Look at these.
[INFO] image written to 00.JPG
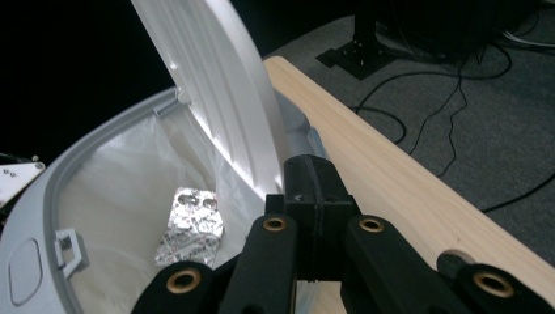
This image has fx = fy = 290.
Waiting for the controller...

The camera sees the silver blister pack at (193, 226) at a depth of 11.5in.
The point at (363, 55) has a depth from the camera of 60.5in.
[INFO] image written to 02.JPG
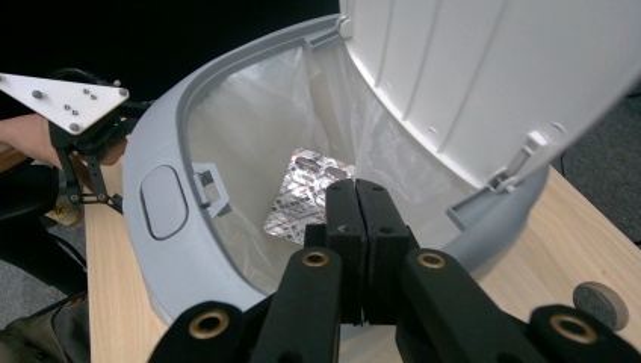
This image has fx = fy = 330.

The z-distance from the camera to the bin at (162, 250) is 5.7in.
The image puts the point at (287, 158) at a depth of 10.9in.
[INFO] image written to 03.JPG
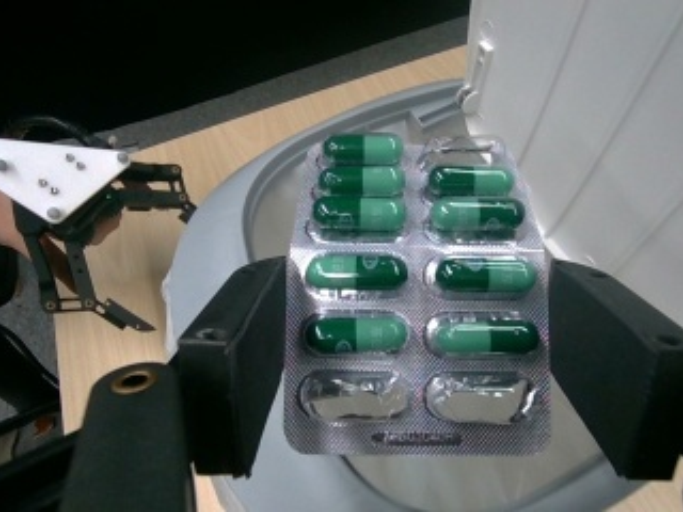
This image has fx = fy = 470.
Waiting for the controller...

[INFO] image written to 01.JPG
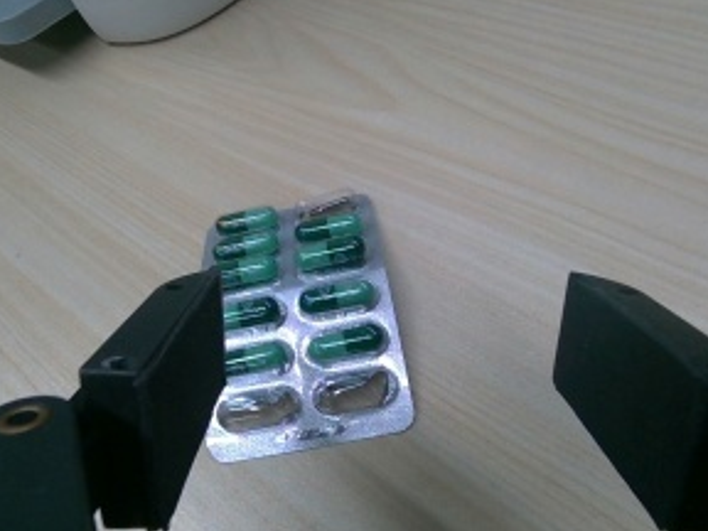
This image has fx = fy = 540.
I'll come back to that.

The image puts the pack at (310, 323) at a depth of 5.8in.
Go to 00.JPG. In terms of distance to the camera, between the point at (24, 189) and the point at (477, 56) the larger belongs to the point at (477, 56).
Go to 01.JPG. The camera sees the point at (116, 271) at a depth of 7.1in.
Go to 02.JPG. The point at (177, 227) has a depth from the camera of 5.8in.
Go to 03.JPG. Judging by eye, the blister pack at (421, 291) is 3.3in from the camera.
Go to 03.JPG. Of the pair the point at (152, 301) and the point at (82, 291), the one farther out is the point at (152, 301).
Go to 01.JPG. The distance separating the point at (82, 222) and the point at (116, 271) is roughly 1.2in.
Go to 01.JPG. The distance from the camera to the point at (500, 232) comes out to 6.7in.
